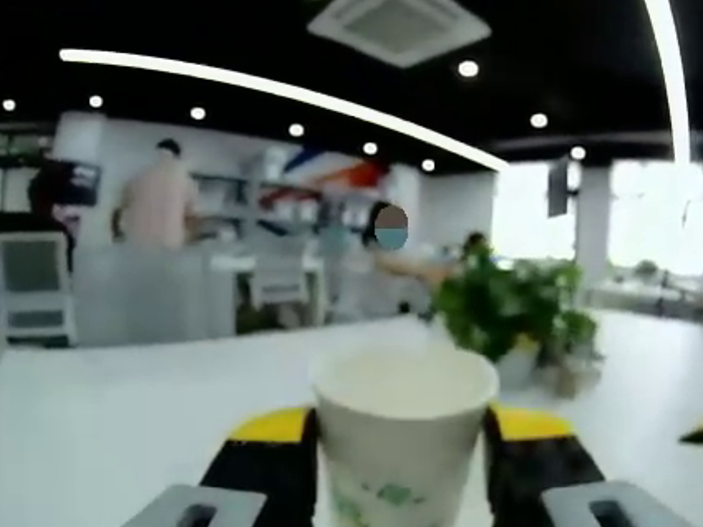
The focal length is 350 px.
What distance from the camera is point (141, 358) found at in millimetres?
720

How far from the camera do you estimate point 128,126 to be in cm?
395.0

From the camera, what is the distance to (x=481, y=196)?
20.492 ft

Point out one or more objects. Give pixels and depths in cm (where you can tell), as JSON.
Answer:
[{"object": "white table", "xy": [73, 431]}, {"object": "white paper cup", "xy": [402, 468], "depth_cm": 8.5}, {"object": "potted green plant", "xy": [513, 307], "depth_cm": 59.4}]

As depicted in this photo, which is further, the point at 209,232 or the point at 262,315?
the point at 209,232

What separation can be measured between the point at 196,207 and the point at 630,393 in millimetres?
2405

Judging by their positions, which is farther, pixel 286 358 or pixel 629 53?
pixel 629 53

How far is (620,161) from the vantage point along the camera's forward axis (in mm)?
4208

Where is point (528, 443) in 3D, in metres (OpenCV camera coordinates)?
(0.043, 0.045, 0.072)

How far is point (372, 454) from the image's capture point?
88 millimetres

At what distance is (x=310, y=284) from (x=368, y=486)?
9.615 ft

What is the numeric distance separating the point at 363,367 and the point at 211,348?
2.789 ft

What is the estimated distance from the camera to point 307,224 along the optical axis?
5679 mm

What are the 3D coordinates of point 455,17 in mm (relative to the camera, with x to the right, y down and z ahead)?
(606, -1551, 1755)

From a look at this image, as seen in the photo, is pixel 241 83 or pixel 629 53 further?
pixel 241 83

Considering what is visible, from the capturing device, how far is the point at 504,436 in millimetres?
77

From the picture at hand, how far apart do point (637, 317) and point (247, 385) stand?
5.823ft

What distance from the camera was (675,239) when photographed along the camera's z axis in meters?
3.523
